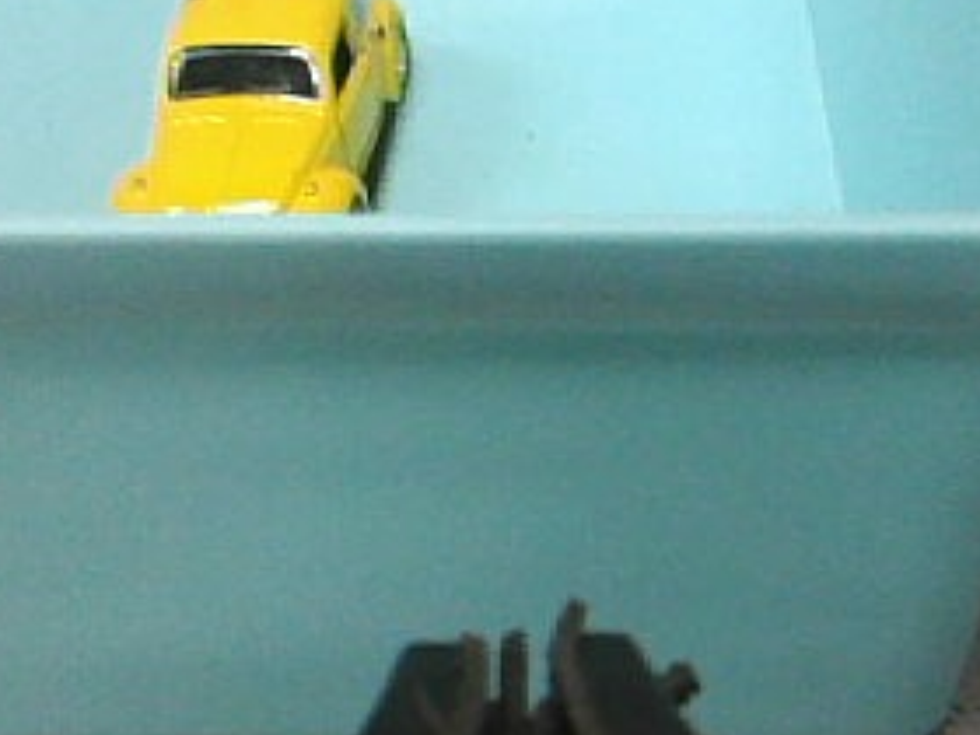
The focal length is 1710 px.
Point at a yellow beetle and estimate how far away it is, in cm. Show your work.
Location: (288, 61)
Edges: (165, 63), (379, 132)
Span in pixels = sqrt((379 - 165)^2 + (132 - 63)^2) = 225 px
Actual span ≈ 4.6 cm
Distance from the camera = focal length * actual span / span in pixels = 1710 * 4.6 / 225 = 35.0 cm
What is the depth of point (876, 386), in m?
0.196
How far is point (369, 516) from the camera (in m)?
0.215
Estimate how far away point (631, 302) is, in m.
0.187
